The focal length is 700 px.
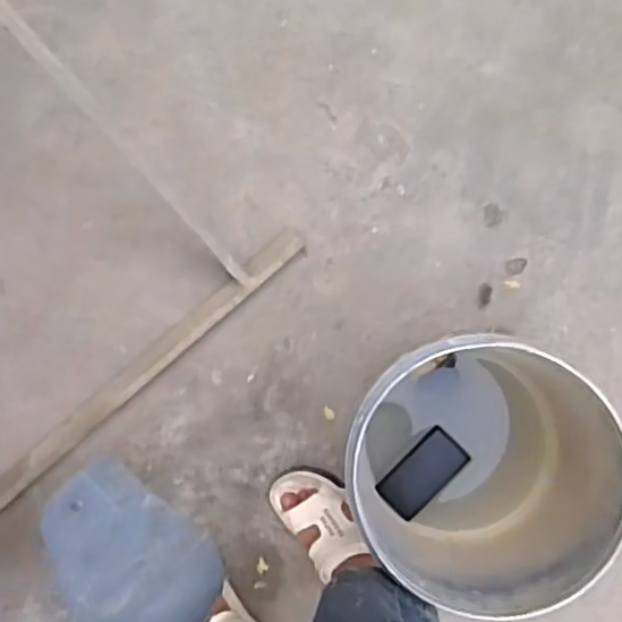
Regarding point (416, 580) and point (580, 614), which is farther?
point (580, 614)

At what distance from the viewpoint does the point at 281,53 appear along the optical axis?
1.14 m

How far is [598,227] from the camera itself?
3.659 feet

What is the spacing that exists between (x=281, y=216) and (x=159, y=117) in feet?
0.87

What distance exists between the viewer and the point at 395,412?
3.409ft

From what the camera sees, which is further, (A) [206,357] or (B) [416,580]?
(A) [206,357]

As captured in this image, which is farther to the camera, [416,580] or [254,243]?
[254,243]

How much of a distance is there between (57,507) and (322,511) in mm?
579

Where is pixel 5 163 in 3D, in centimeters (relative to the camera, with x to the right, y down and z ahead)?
(-51.0, -24.5, 113.0)

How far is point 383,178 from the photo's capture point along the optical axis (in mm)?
1129

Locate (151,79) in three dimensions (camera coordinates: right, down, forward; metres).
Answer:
(-0.270, -0.391, 1.152)

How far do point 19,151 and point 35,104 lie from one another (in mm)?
86

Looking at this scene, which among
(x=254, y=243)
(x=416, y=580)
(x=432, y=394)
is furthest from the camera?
(x=254, y=243)

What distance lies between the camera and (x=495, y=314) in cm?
112.1

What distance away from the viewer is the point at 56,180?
1.14 metres

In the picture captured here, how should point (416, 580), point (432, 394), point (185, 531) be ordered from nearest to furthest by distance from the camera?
point (185, 531) < point (416, 580) < point (432, 394)

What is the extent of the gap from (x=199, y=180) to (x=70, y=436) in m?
0.47

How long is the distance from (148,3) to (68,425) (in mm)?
724

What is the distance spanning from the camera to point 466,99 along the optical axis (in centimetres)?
112.8

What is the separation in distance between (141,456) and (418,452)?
1.468 ft

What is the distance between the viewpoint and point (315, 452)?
111.5 centimetres

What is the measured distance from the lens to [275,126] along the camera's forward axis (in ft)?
3.71

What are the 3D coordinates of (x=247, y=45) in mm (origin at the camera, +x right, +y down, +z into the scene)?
(-107, -444, 1147)
